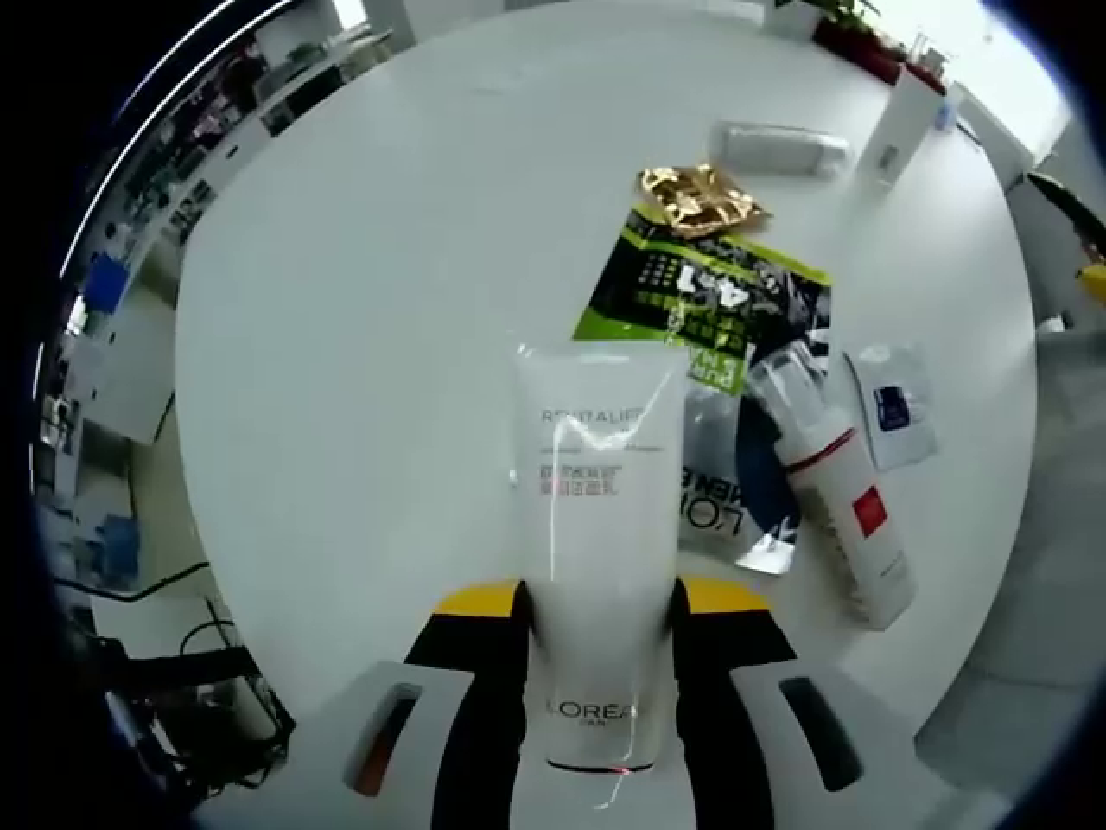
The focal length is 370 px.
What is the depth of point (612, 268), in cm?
16.2
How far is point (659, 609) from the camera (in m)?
0.10
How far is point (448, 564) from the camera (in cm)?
13.6
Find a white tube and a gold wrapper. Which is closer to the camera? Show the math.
White tube: pixel (600, 405), depth ≈ 8.6 cm
Gold wrapper: pixel (700, 203), depth ≈ 17.4 cm
Compare the depths: 8.6 < 17.4
Closer: white tube
